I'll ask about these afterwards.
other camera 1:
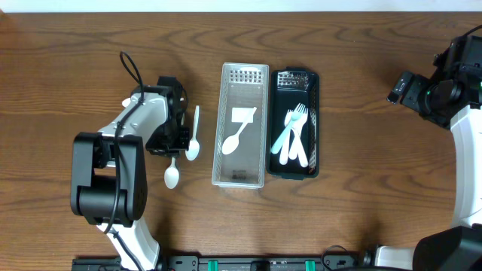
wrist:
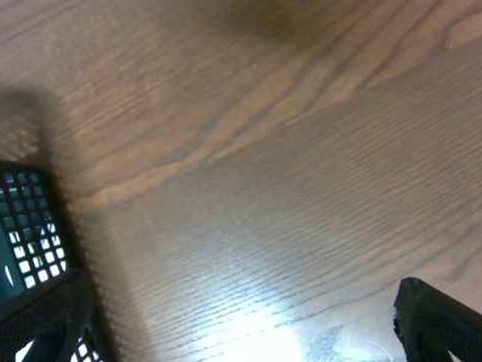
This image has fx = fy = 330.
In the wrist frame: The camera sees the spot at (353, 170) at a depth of 28.0 cm.
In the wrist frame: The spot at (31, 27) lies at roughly 31.5 cm from the camera.
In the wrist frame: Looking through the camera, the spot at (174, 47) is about 29.7 cm away.
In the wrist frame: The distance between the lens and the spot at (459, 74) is 26.5 cm.
